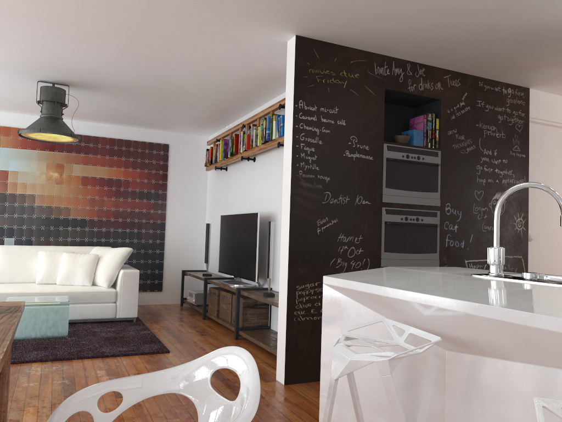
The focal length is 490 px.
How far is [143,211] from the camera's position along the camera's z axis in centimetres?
693

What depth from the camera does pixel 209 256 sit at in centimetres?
704

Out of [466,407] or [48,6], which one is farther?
[48,6]

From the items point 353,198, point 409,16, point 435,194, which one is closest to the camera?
point 409,16

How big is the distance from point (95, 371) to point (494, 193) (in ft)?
11.9

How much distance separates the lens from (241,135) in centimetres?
559

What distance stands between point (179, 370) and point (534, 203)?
13.9 feet

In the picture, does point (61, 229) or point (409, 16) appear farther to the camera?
point (61, 229)

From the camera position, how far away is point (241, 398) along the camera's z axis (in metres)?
1.29

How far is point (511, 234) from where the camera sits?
4.41 m

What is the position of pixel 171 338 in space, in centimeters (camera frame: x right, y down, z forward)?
(-108, 125, 478)

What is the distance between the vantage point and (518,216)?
4.46 metres

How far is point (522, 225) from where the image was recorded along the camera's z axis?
4475 mm

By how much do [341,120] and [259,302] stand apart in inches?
86.5

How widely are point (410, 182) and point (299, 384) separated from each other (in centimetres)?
179

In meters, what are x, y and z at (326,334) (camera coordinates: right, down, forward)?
(0.20, 0.55, 2.16)

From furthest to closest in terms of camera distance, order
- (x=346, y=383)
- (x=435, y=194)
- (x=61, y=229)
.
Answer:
(x=61, y=229) > (x=435, y=194) > (x=346, y=383)

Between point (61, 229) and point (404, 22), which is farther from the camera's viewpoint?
point (61, 229)

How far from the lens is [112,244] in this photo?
22.1 feet

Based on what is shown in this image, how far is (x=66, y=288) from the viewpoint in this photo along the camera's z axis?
5.25m

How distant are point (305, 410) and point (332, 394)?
5.20ft

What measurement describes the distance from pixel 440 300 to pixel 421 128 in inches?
111

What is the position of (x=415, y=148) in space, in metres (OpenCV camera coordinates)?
(1.09, -0.51, 3.96)
